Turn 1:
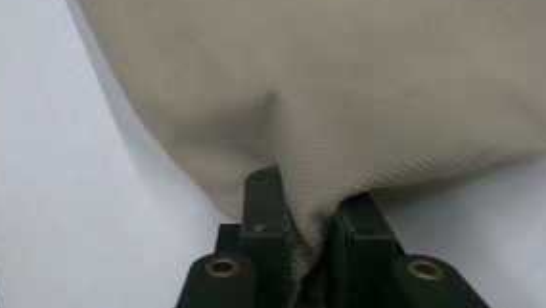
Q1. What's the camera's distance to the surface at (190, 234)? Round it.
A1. It's about 4 inches away.

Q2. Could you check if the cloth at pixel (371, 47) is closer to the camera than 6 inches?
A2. Yep.

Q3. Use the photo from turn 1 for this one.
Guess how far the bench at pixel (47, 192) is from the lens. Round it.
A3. Approximately 5 inches.

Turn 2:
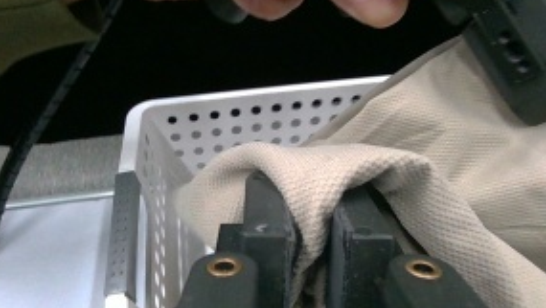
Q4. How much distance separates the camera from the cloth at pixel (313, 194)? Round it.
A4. 3 inches, roughly.

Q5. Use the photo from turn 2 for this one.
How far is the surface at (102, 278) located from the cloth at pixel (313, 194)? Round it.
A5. approx 10 inches

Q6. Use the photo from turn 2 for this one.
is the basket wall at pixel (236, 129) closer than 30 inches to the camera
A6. Yep.

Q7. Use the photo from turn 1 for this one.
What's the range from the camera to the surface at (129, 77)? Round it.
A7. Roughly 4 inches from the viewpoint.

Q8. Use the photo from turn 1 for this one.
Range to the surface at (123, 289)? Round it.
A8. The depth is 4 inches.

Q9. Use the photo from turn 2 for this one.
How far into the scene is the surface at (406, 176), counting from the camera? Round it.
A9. 3 inches or so.

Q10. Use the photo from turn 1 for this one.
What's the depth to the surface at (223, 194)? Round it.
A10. Roughly 4 inches.

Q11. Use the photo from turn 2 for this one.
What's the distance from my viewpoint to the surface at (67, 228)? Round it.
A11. Its depth is about 12 inches.

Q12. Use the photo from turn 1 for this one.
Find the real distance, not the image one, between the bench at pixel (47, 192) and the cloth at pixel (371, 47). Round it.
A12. Straight line: 4 inches.

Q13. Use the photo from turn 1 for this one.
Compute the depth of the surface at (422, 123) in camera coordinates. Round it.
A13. Its depth is about 4 inches.

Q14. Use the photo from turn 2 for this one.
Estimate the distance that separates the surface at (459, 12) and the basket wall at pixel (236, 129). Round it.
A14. About 8 inches, straight-line.

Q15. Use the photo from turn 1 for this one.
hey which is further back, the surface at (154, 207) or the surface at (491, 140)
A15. The surface at (154, 207), it's more distant.

